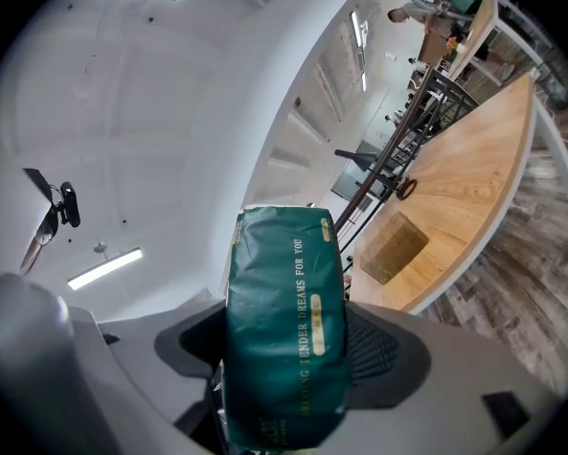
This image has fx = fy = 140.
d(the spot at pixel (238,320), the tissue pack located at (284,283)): 3 centimetres.
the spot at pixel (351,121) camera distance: 502 centimetres.
